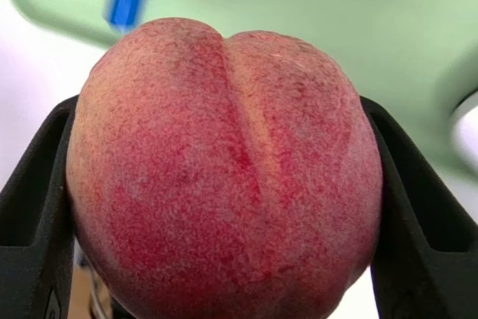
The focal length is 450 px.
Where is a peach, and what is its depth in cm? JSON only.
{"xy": [222, 181], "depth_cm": 7.3}
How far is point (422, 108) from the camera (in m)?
0.225
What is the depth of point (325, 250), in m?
0.076
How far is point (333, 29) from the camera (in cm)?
22.6
